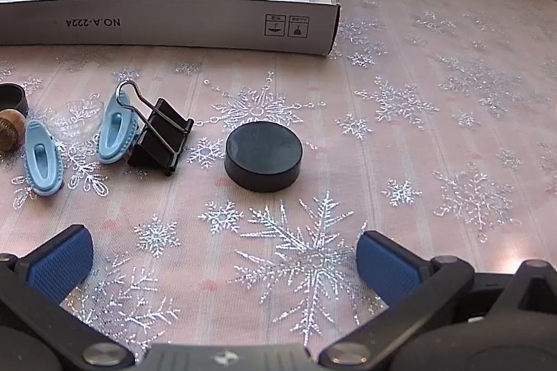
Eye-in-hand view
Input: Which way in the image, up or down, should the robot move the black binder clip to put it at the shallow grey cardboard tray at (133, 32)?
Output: up
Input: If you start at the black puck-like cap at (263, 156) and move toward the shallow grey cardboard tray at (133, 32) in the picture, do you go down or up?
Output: up
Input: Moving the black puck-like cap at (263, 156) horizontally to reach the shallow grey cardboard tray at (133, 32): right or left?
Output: left
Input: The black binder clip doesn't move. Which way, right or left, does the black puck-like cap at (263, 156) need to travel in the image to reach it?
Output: left
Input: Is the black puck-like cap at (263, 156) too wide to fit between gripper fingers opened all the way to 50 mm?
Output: nope
